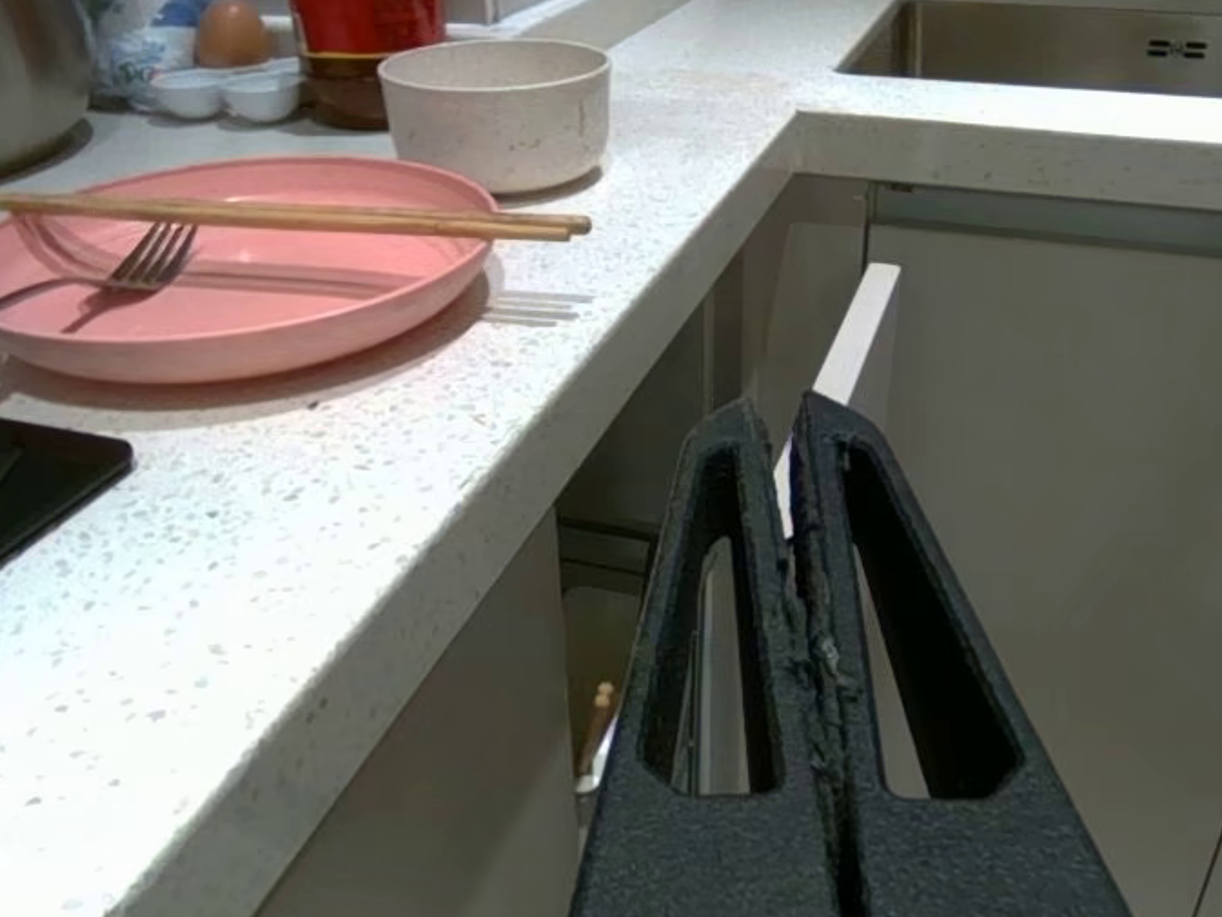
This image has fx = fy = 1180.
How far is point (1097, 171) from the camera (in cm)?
68.3
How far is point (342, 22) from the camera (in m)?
0.663
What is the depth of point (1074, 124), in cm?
68.5
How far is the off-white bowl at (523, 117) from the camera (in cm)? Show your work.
Physical size: about 10.7 cm
Endpoints: (389, 117), (609, 117)
Apparent size = 609 - 389 = 220 px
Distance = focal length * physical size / apparent size = 1180 * 10.7 / 220 = 57.4 cm
